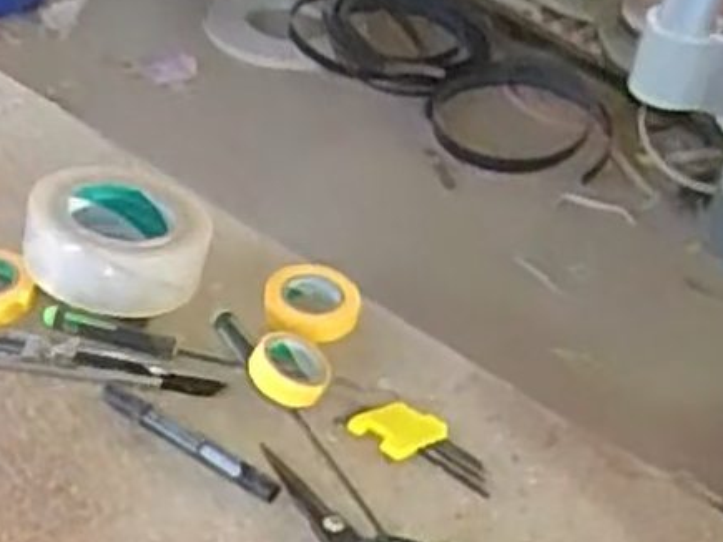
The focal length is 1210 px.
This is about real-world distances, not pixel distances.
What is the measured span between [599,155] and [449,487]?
6.323 ft

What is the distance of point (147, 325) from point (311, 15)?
2.085 m

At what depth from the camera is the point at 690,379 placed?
234.1cm

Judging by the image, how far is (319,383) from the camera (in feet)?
2.518

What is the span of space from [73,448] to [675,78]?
1.434ft

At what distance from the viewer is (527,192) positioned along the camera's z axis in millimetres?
2529

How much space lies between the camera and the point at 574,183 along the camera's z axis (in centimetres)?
253.7

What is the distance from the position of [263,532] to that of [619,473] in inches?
8.90

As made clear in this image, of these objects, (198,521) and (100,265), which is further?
(100,265)

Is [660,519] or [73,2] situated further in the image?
[73,2]

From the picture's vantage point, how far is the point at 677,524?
727 mm

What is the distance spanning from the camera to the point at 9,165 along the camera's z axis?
0.916 metres

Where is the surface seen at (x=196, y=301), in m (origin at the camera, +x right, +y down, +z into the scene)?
(-0.109, 0.020, 0.797)

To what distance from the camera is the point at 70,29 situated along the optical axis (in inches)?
103.24

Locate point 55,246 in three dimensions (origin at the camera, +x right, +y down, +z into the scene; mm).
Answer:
(-199, -16, 781)

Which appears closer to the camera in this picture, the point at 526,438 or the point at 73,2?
the point at 526,438

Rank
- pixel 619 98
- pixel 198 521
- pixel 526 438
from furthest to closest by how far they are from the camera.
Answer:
pixel 619 98 > pixel 526 438 > pixel 198 521

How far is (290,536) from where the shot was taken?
2.249 ft

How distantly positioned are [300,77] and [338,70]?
8.9cm

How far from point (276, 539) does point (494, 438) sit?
0.545 ft

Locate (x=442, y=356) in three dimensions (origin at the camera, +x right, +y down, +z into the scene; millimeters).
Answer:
(57, 60, 856)

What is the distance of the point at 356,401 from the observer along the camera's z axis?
77.8 centimetres

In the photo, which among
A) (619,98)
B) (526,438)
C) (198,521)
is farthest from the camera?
(619,98)
